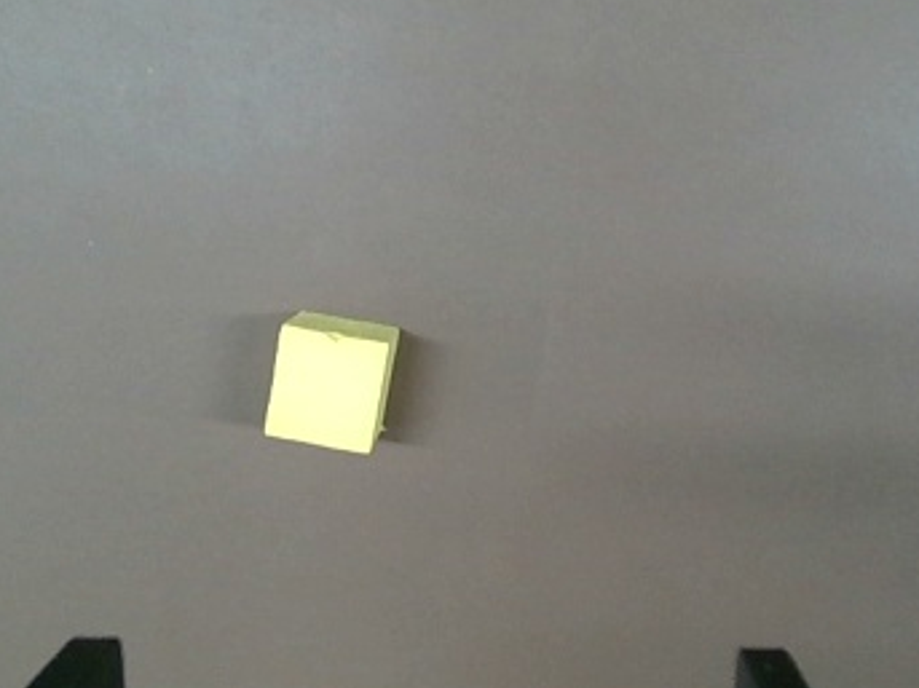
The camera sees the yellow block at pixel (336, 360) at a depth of 0.56 m.
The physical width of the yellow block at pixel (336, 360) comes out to 0.06 m.
